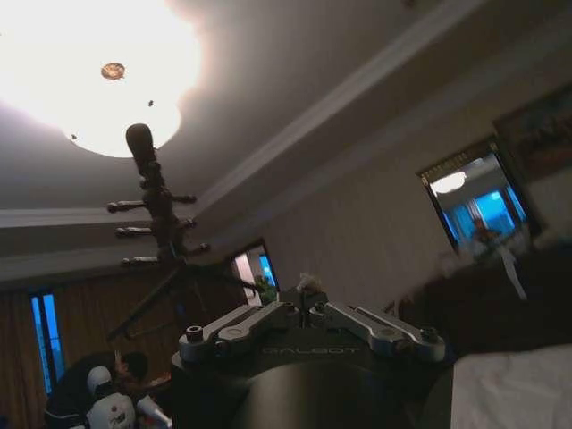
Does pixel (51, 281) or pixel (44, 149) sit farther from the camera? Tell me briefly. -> Of pixel (51, 281) and pixel (44, 149), the more distant from the viewpoint is pixel (51, 281).
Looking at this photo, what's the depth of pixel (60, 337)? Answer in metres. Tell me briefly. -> The z-distance from the camera to pixel (60, 337) is 4.49 meters.
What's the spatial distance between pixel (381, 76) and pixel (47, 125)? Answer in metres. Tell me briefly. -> A straight line from pixel (381, 76) to pixel (47, 125) would be 2.40 meters long.
